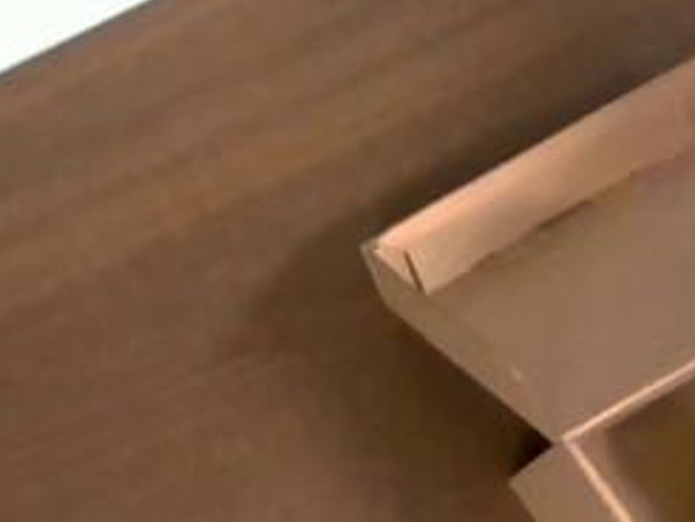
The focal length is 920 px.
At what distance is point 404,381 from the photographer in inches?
18.90

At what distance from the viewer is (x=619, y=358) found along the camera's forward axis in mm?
388

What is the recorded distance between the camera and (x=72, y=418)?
46.7 cm

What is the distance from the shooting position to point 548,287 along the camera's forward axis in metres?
0.448

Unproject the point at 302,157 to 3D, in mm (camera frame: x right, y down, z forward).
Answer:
(-27, -57, 525)

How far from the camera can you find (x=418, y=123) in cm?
53.4

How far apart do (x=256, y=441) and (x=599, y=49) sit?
28.6 cm

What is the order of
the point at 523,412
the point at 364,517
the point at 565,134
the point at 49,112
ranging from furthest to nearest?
the point at 49,112, the point at 565,134, the point at 364,517, the point at 523,412

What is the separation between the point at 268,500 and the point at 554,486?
136mm

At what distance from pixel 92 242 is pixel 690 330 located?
0.970 feet

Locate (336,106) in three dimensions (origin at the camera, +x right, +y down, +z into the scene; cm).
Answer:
(-0.9, -8.7, 53.7)

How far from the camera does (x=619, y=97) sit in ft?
1.776

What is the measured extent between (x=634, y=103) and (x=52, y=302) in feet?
1.027

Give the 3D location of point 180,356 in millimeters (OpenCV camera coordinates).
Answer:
(-88, 50, 481)

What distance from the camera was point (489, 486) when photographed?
46.3 cm

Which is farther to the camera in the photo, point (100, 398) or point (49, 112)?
point (49, 112)

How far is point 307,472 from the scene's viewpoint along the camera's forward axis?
46.2 cm

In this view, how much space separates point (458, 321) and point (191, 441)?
15.1cm

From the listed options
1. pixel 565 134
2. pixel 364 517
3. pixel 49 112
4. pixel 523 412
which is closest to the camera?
pixel 523 412

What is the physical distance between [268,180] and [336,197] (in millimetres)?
39

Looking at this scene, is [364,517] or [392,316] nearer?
[364,517]

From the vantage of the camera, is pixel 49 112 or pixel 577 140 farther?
pixel 49 112

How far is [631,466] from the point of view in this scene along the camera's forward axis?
46.6 cm
